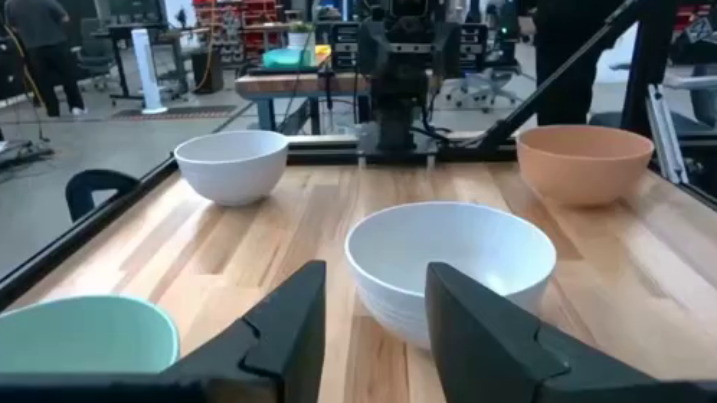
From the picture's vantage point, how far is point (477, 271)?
0.422 m

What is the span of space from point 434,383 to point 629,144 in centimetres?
43.7

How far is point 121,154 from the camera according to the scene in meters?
3.789

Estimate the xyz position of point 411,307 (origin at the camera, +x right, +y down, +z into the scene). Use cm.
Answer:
(3.5, 7.1, 31.2)

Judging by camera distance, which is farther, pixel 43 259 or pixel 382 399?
pixel 43 259

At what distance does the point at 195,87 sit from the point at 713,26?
5.448m

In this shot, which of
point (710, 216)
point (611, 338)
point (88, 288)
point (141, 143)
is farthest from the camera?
point (141, 143)

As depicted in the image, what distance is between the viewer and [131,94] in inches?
213.12

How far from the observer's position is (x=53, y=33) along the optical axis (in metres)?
4.201

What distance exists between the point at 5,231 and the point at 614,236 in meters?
3.199

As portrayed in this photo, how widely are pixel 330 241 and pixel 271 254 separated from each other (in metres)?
0.066

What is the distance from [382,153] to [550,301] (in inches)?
15.63

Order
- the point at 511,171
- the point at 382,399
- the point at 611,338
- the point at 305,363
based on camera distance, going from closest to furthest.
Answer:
the point at 305,363 < the point at 382,399 < the point at 611,338 < the point at 511,171

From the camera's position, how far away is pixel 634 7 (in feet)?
2.133

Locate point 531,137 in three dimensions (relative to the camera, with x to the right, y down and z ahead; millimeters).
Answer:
(228, -84, 622)

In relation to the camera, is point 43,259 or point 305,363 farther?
point 43,259

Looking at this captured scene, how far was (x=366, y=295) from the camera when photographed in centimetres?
33.5

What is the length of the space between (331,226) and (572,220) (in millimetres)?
276

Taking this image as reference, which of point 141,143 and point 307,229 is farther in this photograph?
point 141,143

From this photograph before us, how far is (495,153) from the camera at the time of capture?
75.1cm

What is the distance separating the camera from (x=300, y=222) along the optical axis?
1.854 ft

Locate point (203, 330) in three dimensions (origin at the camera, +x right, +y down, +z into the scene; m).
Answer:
(-0.127, 0.106, 0.377)

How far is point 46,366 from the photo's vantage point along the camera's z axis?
284 mm
